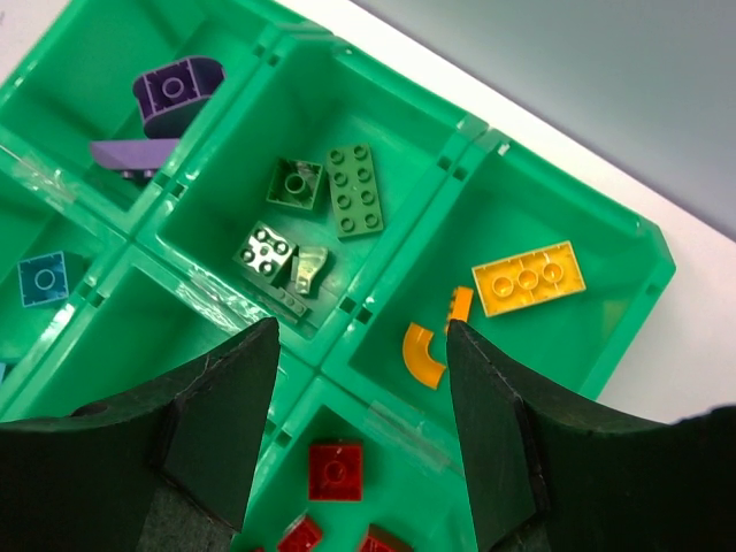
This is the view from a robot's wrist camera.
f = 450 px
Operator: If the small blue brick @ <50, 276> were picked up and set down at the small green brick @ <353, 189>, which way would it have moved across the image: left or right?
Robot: right
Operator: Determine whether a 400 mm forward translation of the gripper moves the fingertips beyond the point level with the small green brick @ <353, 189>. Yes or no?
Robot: yes
